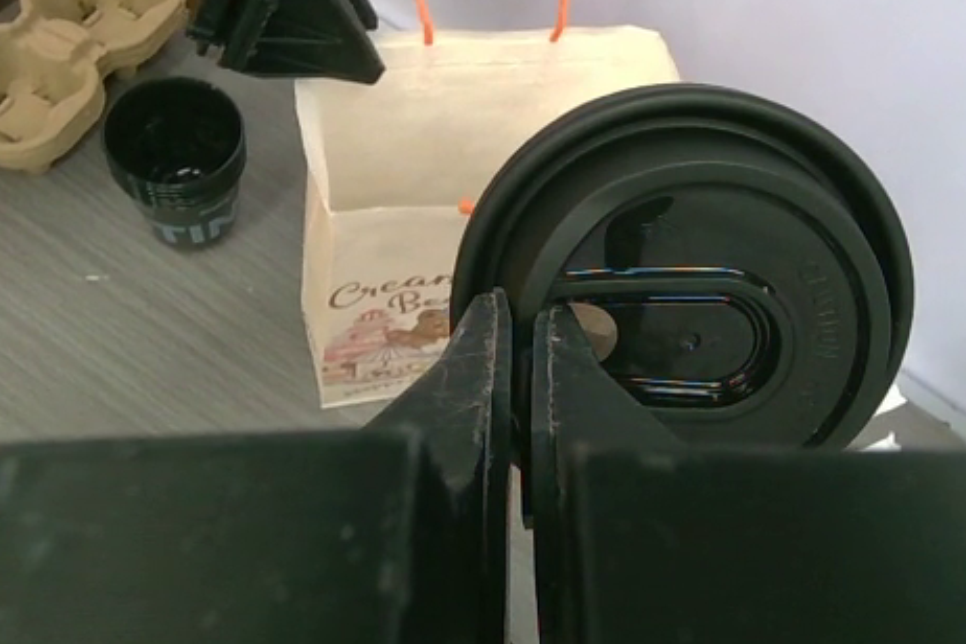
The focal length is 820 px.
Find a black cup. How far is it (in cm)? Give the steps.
Location: (172, 128)
Opposite edges: (174, 78), (174, 245)
Size in pixels = 245 − 78 = 167 px
True size ≈ 12.3 cm
Distance from the camera = focal length × true size / size in pixels = 820 × 12.3 / 167 = 60.4 cm
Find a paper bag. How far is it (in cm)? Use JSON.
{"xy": [404, 149], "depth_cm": 45.7}
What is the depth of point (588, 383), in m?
0.099
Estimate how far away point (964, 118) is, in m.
0.562
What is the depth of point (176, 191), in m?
0.531
